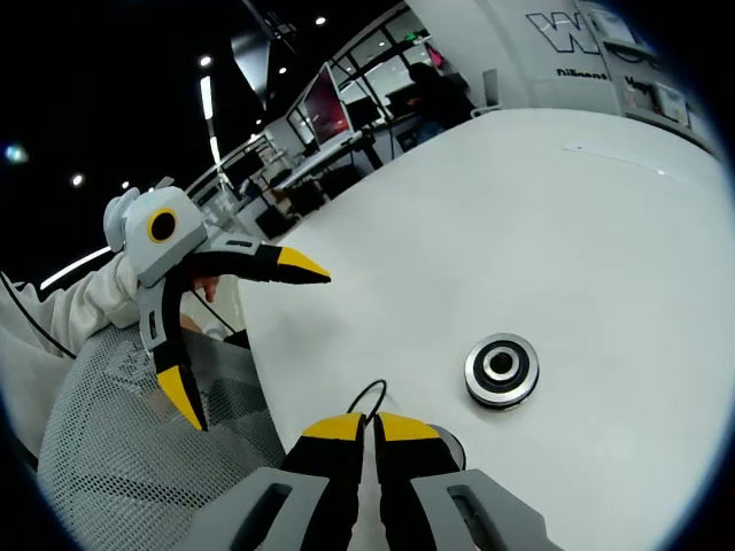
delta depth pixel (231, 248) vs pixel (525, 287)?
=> 1.2in
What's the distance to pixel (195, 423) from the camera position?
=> 4.5in
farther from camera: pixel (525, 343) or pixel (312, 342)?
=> Pixel (312, 342)
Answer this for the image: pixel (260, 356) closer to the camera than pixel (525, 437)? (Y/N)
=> N
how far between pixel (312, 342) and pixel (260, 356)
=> 3.1in
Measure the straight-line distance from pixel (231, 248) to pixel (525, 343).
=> 9.1in
